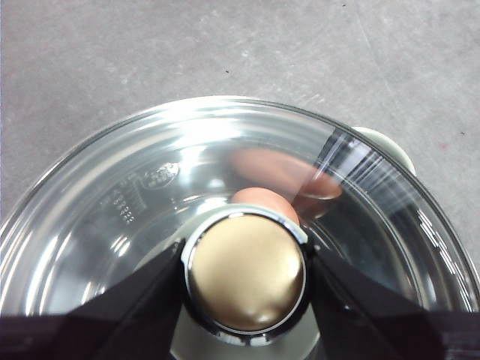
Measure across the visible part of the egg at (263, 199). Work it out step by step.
Real span ≈ 3.4 cm
Edge pixels: (238, 191), (295, 211)
Span in pixels = √((295 − 238)² + (211 − 191)²) = 60 px
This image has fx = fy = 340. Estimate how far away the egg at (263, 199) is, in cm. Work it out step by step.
Depth = focal length × real span / span in pixels = 340 × 3.4 / 60 = 19.3 cm
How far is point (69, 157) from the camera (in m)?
0.182
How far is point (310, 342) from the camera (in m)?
0.133
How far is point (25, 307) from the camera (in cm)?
16.3
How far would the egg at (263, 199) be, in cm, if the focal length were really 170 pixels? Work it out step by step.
Depth = focal length × real span / span in pixels = 170 × 3.4 / 60 = 9.6 cm
